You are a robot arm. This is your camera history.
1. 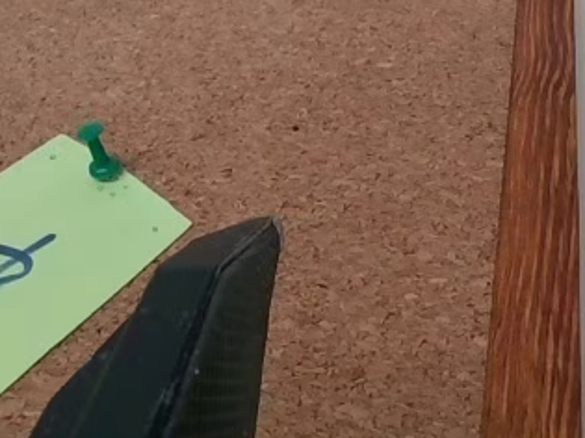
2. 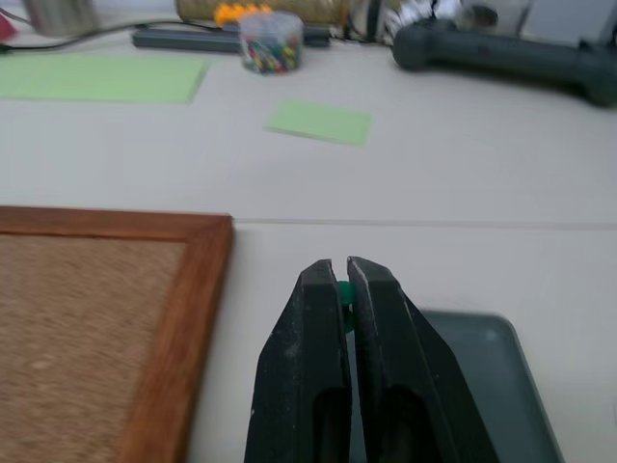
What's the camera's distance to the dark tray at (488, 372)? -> 5.7 inches
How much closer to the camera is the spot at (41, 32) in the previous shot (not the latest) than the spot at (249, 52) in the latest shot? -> 4.6 inches
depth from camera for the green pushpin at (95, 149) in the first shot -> 7.3 inches
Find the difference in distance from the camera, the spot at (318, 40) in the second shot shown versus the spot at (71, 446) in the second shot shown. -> 12.0 inches
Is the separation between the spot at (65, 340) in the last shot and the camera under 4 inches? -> no
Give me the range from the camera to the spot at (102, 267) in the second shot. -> 6.6 inches
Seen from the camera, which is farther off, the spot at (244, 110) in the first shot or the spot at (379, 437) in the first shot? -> the spot at (244, 110) in the first shot
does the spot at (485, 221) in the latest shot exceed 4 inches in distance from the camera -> yes
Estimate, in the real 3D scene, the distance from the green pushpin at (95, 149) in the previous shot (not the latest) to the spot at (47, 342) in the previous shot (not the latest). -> 1.9 inches
